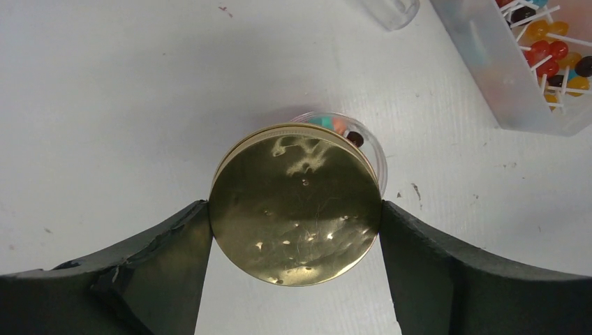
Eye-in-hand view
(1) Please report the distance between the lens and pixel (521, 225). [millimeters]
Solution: 277 millimeters
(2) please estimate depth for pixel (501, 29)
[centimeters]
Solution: 19.0 centimeters
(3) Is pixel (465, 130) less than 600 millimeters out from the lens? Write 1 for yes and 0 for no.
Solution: 1
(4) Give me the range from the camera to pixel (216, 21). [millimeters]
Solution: 227 millimeters
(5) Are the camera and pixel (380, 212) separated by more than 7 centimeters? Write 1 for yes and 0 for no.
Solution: 1
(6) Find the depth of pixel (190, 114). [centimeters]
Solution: 24.0 centimeters
